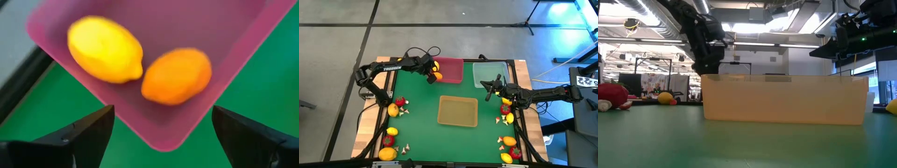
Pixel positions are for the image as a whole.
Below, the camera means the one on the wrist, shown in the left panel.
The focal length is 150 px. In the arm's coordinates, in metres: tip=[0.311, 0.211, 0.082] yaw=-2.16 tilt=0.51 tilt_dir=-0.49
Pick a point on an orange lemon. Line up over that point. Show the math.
Orange lemon: pixel (176, 76)
Spot straight below the gripper: (162, 110)
Error right in the image ≈ 0.013 m
Error up in the image ≈ 0.034 m
Image right, in the arm's axes = (cos(yaw), sin(yaw)) = (cos(-2.16), sin(-2.16)) = (-0.556, -0.831)
Image up, in the arm's axes = (-sin(yaw), cos(yaw)) = (0.831, -0.556)
Move = error right · image right + error up · image up = 0.013 · (-0.556, -0.831) + 0.034 · (0.831, -0.556) = (0.021, -0.030) m
Goal = tip + move = (0.311, 0.211) + (0.021, -0.030) = (0.332, 0.181) m
Length of the move = √(0.021² + (-0.030)²) = 0.037 m
Lined up already (within 0.02 m)? 0.037 ≥ 0.02, so no
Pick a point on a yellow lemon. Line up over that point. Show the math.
Yellow lemon: pixel (105, 49)
Spot straight below the gripper: (162, 110)
Error right in the image ≈ -0.058 m
Error up in the image ≈ 0.062 m
Image right, in the arm's axes = (cos(yaw), sin(yaw)) = (cos(-2.16), sin(-2.16)) = (-0.556, -0.831)
Image up, in the arm's axes = (-sin(yaw), cos(yaw)) = (0.831, -0.556)
Move = error right · image right + error up · image up = -0.058 · (-0.556, -0.831) + 0.062 · (0.831, -0.556) = (0.084, 0.014) m
Goal = tip + move = (0.311, 0.211) + (0.084, 0.014) = (0.395, 0.225) m
Length of the move = √(0.084² + 0.014²) = 0.085 m
Lined up already (within 0.02 m)? 0.085 ≥ 0.02, so no
